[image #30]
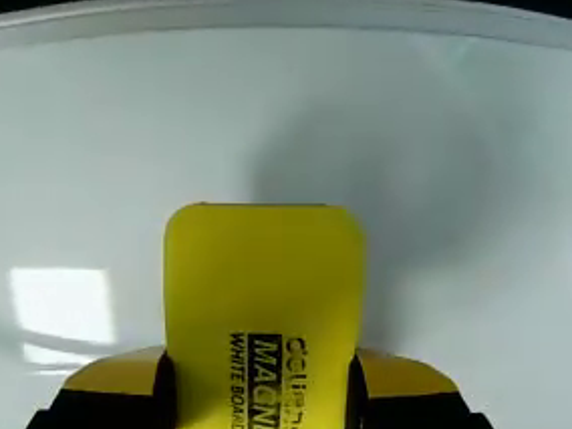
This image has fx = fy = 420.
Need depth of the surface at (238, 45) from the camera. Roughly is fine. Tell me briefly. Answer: Roughly 16 cm from the viewpoint.
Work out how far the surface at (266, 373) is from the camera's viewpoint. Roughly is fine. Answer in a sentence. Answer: It's 9 cm away.
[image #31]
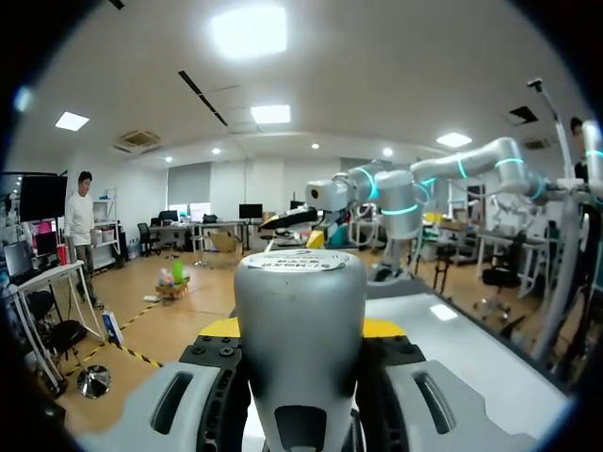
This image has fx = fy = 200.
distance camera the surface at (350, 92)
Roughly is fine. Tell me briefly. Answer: Approximately 217 cm.
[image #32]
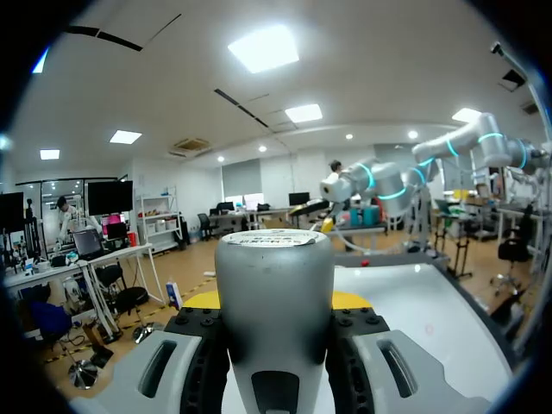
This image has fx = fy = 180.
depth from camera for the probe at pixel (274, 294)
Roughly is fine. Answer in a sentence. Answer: It's roughly 6 cm from the lens.
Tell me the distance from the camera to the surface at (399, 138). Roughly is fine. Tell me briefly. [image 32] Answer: Somewhere near 386 cm.
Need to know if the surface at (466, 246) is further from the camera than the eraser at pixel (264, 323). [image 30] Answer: yes
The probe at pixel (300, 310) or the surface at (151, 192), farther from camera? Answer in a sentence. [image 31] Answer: The surface at (151, 192) is further away.
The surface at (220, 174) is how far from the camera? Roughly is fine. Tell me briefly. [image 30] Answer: About 16 cm from the camera.
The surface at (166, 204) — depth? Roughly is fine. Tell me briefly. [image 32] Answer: 429 cm.
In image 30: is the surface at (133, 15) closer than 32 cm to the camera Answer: yes
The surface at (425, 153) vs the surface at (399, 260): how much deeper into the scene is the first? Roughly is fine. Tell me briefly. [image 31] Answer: Close to 189 cm.
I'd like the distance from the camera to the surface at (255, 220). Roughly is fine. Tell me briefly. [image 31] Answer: Close to 480 cm.
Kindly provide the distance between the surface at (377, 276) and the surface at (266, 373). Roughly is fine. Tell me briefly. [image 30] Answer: Looks like 9 cm.
